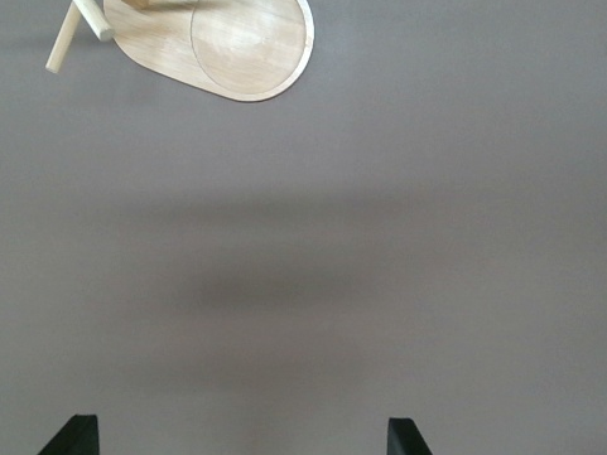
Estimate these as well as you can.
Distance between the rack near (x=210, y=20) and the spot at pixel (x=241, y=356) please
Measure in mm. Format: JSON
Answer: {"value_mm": 388}
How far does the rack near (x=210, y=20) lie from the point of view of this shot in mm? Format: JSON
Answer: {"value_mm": 499}
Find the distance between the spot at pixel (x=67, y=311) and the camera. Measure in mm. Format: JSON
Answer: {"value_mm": 575}
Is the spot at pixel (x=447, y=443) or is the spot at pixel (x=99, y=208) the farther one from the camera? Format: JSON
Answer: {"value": "spot at pixel (x=447, y=443)"}
